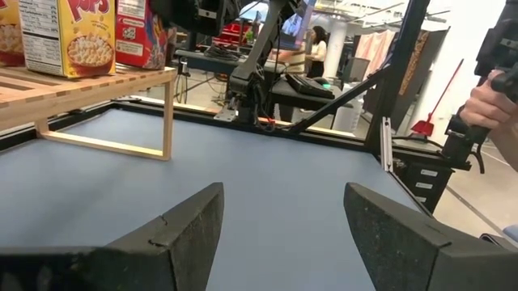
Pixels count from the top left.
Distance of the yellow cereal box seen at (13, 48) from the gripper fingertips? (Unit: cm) around 31 cm
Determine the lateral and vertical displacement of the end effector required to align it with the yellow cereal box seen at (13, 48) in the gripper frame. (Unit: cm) 25 cm to the left; 6 cm up
